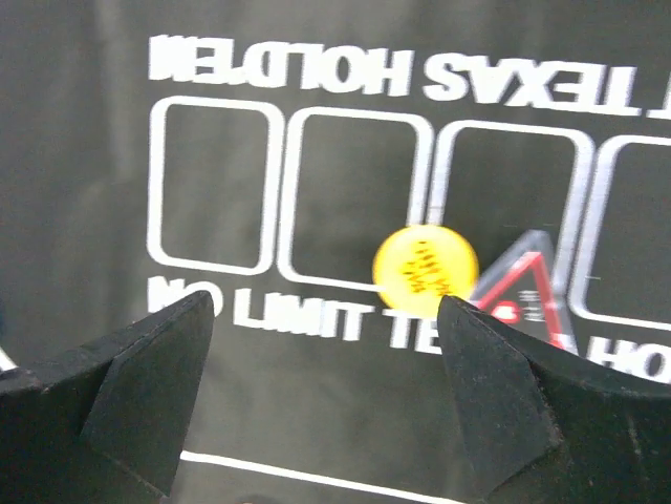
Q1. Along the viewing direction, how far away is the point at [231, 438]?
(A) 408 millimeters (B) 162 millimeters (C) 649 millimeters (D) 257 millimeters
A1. (D) 257 millimeters

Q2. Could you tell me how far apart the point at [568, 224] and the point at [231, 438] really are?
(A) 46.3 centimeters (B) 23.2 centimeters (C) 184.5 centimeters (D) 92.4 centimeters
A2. (B) 23.2 centimeters

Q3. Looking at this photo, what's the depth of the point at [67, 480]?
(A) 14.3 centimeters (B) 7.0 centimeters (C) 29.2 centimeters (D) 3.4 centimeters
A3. (B) 7.0 centimeters

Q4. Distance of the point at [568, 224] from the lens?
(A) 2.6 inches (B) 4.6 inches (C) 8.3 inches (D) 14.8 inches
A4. (C) 8.3 inches

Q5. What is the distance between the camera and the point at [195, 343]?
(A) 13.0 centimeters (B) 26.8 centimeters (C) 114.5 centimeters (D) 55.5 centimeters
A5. (A) 13.0 centimeters

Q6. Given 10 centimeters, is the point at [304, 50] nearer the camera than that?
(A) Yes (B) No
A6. (B) No

